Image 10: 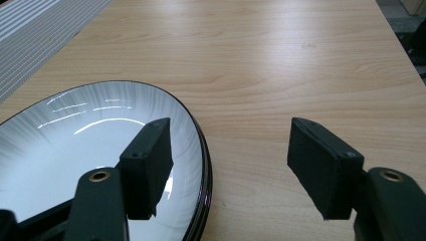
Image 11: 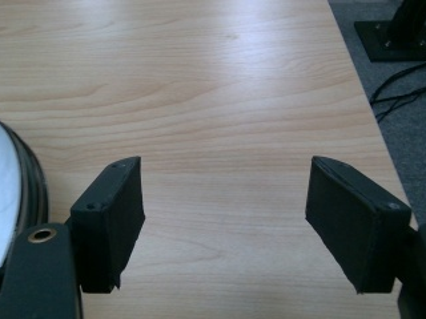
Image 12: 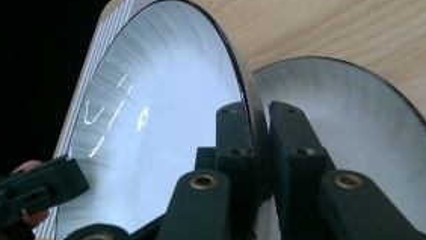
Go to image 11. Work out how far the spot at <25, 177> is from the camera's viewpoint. 0.123 m
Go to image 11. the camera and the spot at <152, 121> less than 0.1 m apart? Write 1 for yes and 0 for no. 0
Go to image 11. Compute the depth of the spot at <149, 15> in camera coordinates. 0.291 m
